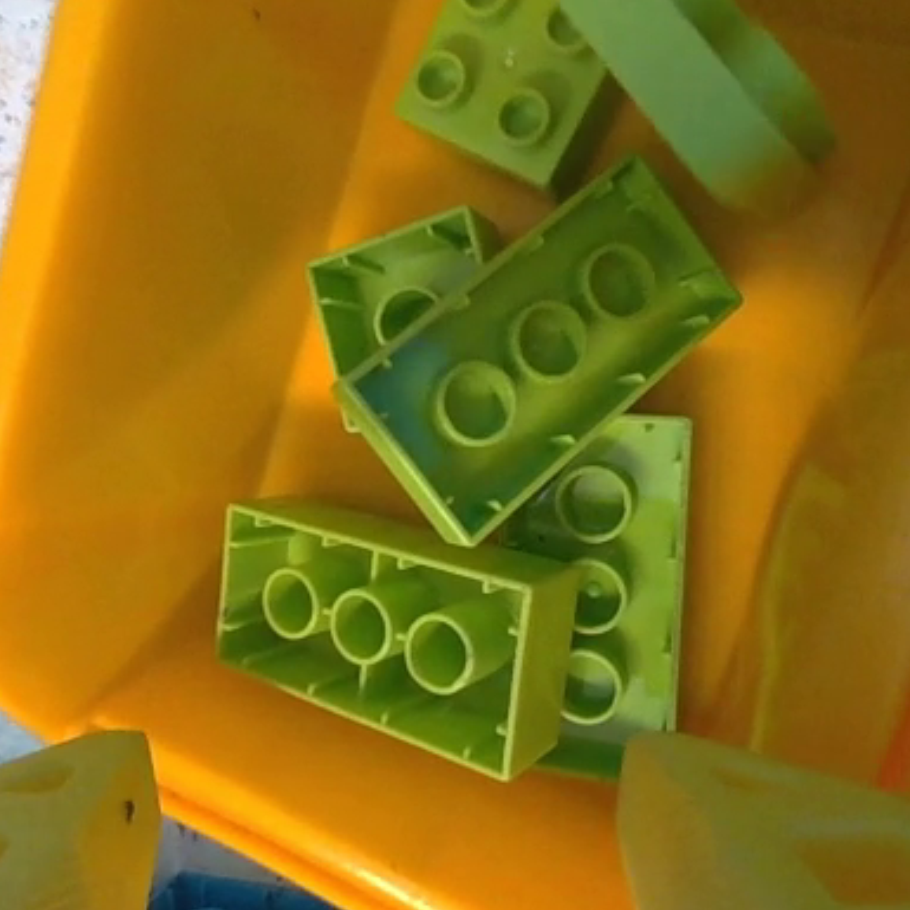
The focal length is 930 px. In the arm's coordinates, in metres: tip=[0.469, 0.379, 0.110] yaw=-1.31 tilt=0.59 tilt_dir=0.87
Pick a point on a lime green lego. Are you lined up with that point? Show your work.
Lime green lego: at (426, 641)
Going straight down, the gripper lands at: (513, 661)
Offset right in the picture ≈ -0.016 m
Offset up in the picture ≈ 0.001 m
Picture right, in the arm's axes = (cos(yaw), sin(yaw)) = (cos(-1.31), sin(-1.31)) = (0.258, -0.966)
Picture up, in the arm's axes = (-sin(yaw), cos(yaw)) = (0.966, 0.258)
Move = offset right × picture right + offset up × picture up = -0.016 × (0.258, -0.966) + 0.001 × (0.966, 0.258) = (-0.003, 0.016) m
New position = tip + move = (0.469, 0.379) + (-0.003, 0.016) = (0.466, 0.395) m
Length of the move = √((-0.003)² + 0.016²) = 0.016 m
Lined up (within 0.02 m)? 0.016 < 0.02, so yes
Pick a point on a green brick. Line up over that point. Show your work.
Green brick: at (509, 86)
Going straight down, the gripper lands at: (513, 661)
Offset right in the picture ≈ -0.002 m
Offset up in the picture ≈ 0.094 m
Picture right, in the arm's axes = (cos(yaw), sin(yaw)) = (cos(-1.31), sin(-1.31)) = (0.258, -0.966)
Picture up, in the arm's axes = (-sin(yaw), cos(yaw)) = (0.966, 0.258)
Move = offset right × picture right + offset up × picture up = -0.002 × (0.258, -0.966) + 0.094 × (0.966, 0.258) = (0.090, 0.026) m
New position = tip + move = (0.469, 0.379) + (0.090, 0.026) = (0.559, 0.405) m
Length of the move = √(0.090² + 0.026²) = 0.094 m
Already lined up (within 0.02 m)? 0.094 ≥ 0.02, so no
